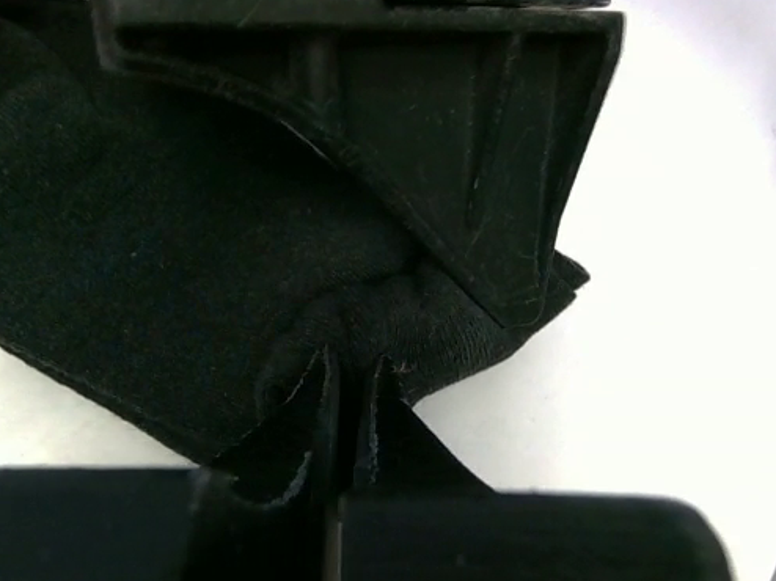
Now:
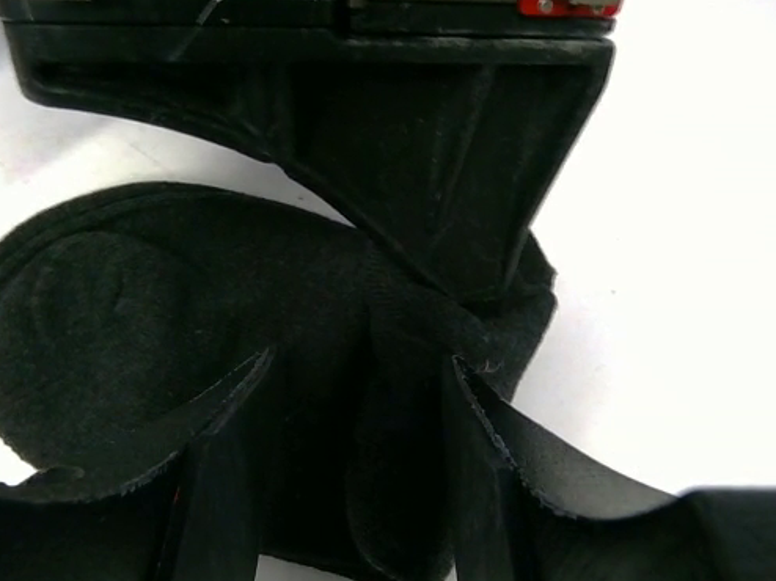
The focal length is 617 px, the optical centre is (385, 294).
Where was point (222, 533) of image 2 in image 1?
on the gripper
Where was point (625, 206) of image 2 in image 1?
[589, 206]
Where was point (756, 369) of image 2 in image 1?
[720, 357]
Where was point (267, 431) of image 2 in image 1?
on the gripper
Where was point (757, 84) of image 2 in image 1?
[690, 94]
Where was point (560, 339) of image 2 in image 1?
[543, 336]
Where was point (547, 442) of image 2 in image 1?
on the gripper
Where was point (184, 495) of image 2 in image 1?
on the gripper
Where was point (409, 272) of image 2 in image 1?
moved
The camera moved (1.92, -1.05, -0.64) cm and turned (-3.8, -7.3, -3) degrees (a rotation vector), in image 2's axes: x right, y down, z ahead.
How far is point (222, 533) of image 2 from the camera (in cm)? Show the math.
Match in image 1: it moves with the camera, so can't triangulate
Estimated depth: about 9.7 cm
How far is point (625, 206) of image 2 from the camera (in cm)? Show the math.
Match in image 1: (589, 206)
Lens distortion: small
Without the rotation = (589, 206) rotated by (3.8, 7.3, 3) degrees = (689, 172)
Shift in x = 689 - 625 = 64 px
Pixels from centre = 689 - 385 = 304 px
Depth = (focal length * move right - pixels from centre * move ahead) / shift = (617 * 1.92 - 304 * (-0.64)) / 64 = (1184.64 - (-194.56)) / 64 = 1379.2 / 64 = 21.6 cm
